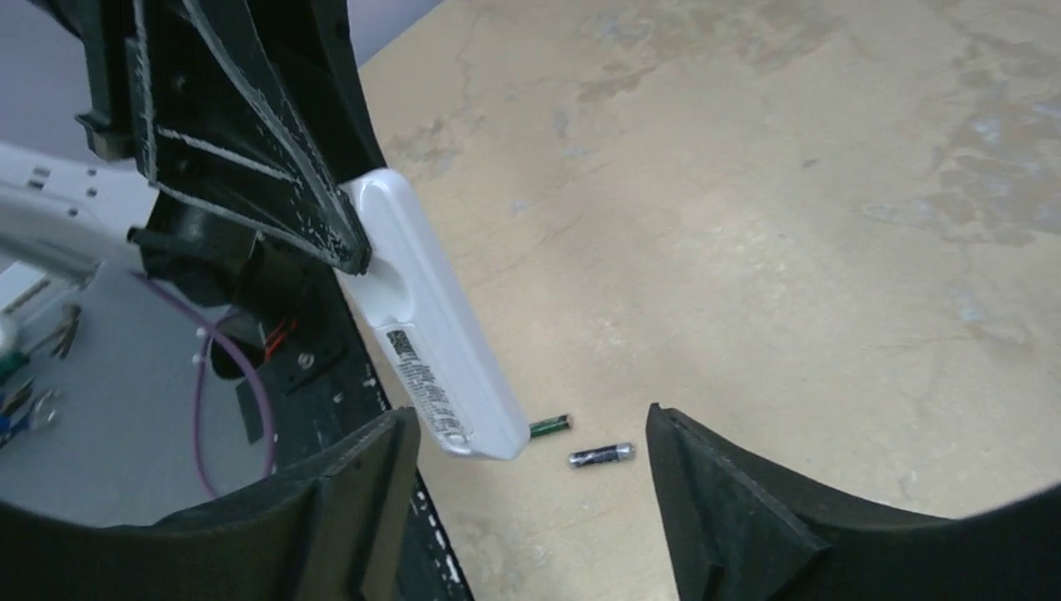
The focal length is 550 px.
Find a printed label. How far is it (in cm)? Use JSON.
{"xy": [426, 388], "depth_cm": 21.9}
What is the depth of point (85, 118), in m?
0.183
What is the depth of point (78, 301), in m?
0.671
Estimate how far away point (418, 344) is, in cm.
20.8
